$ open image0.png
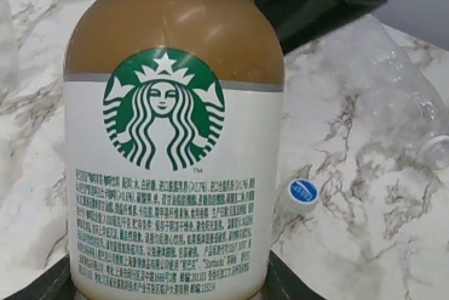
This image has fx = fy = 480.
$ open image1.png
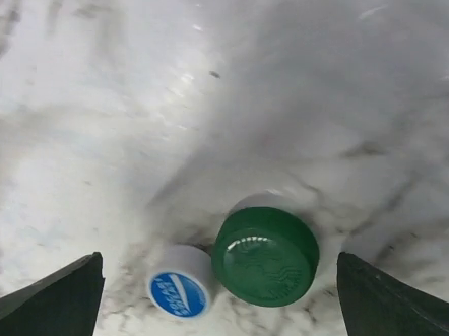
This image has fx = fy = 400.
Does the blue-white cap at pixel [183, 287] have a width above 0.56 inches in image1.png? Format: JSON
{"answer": true}
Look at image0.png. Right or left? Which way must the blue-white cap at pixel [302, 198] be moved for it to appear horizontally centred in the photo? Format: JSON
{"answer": "left"}
